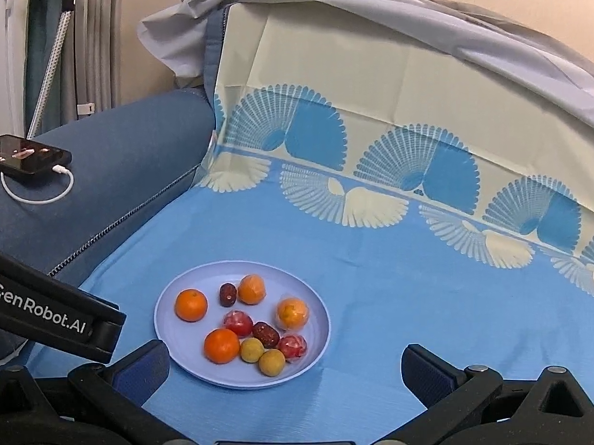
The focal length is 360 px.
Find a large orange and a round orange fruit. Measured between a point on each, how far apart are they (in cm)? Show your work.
Large orange: pixel (221, 345), depth ≈ 35.9 cm
Round orange fruit: pixel (191, 304), depth ≈ 40.1 cm
Gap in the image plane ≈ 5.6 cm
Depth gap = 40.1 - 35.9 = 4.2 cm
Total distance = sqrt(gap in the image plane^2 + depth gap^2) = sqrt(5.6^2 + 4.2^2) = 7.0 cm
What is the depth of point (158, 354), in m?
0.120
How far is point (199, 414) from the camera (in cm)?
31.5
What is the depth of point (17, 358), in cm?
29.6
